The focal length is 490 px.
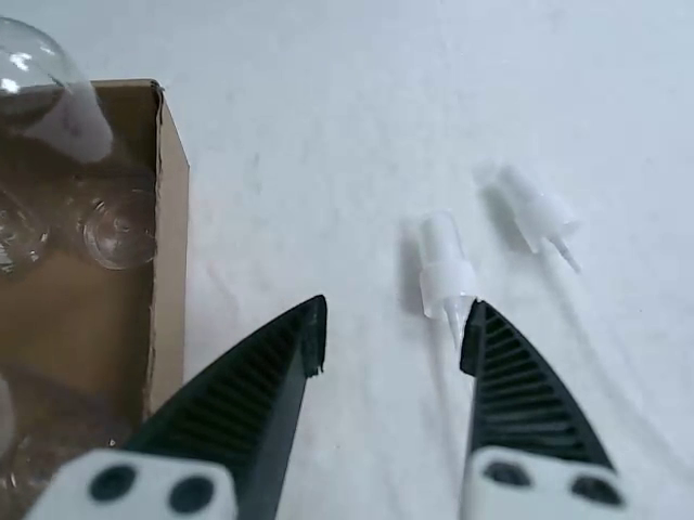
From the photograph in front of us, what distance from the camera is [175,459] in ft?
0.260

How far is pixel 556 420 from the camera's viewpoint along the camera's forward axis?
0.300 ft

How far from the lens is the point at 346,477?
16.9cm

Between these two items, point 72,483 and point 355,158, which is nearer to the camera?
point 72,483

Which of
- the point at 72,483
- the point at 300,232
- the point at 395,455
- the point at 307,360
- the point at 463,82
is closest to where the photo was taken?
the point at 72,483

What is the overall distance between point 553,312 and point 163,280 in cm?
15.3

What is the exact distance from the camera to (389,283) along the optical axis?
8.15 inches

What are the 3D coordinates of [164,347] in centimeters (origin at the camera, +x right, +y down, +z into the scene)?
(-6.0, 2.7, 15.3)

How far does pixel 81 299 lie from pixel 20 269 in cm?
3.0

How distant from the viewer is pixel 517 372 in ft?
0.348

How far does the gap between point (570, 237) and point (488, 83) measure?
0.333ft

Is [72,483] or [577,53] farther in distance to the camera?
[577,53]

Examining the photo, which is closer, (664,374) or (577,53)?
(664,374)

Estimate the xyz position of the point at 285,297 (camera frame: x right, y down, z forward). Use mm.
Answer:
(-30, 15, 201)

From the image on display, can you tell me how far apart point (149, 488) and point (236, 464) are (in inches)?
0.57

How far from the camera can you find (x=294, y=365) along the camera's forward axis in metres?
0.112

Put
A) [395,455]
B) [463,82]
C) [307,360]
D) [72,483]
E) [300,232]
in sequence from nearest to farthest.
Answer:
[72,483], [307,360], [395,455], [300,232], [463,82]

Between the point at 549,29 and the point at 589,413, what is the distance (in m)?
0.227

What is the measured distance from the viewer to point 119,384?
7.10 inches

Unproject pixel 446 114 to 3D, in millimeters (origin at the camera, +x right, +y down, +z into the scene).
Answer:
(46, -77, 257)

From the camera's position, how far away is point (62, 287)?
19.7 centimetres

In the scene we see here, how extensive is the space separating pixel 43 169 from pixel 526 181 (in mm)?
193

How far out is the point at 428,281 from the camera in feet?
0.631
